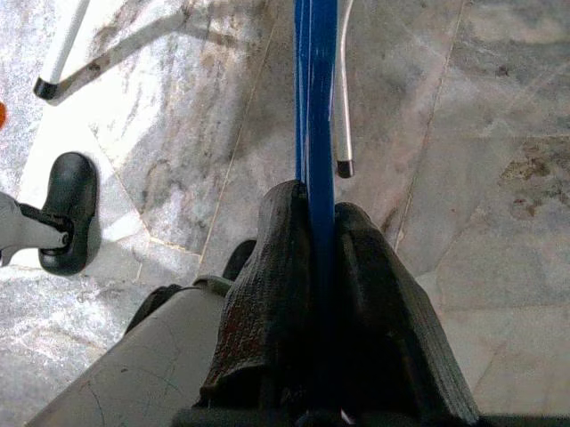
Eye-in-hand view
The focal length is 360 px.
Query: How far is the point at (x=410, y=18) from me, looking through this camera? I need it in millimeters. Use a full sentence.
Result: The point at (x=410, y=18) lies at roughly 649 mm from the camera.
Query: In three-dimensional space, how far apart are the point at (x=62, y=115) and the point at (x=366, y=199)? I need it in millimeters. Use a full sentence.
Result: The estimated distance from the point at (x=366, y=199) to the point at (x=62, y=115) is 539 mm.
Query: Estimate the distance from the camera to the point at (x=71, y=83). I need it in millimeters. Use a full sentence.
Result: The scene depth at the point at (x=71, y=83) is 599 mm.
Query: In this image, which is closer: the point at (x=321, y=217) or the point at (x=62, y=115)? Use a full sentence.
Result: Depth-wise, of the point at (x=321, y=217) and the point at (x=62, y=115), the nearer is the point at (x=321, y=217).
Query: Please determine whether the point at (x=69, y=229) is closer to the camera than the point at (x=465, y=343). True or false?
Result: true
